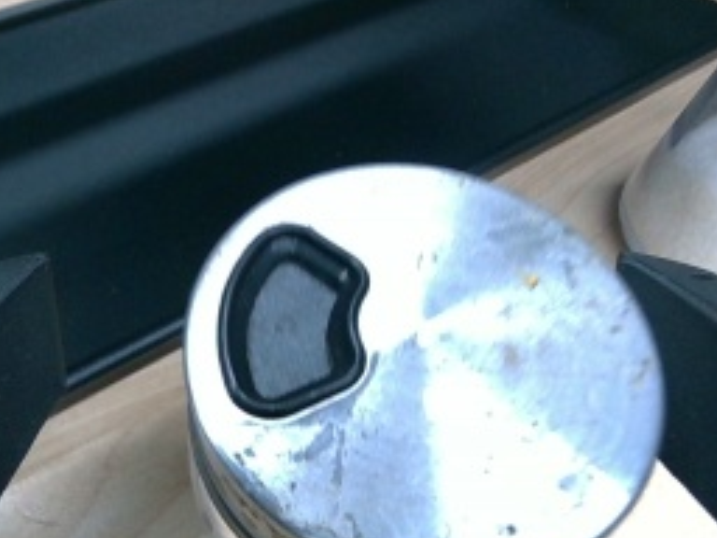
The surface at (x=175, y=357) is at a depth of 17.5 centimeters.
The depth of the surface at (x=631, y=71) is 28.0 centimeters.
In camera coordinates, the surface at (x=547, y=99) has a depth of 26.0 centimeters.
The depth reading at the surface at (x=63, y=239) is 19.2 centimeters.
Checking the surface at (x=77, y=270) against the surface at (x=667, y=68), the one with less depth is the surface at (x=77, y=270).
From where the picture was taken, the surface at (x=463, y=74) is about 26.7 centimeters away.
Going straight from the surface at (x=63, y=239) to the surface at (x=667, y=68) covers 26.4 centimeters.
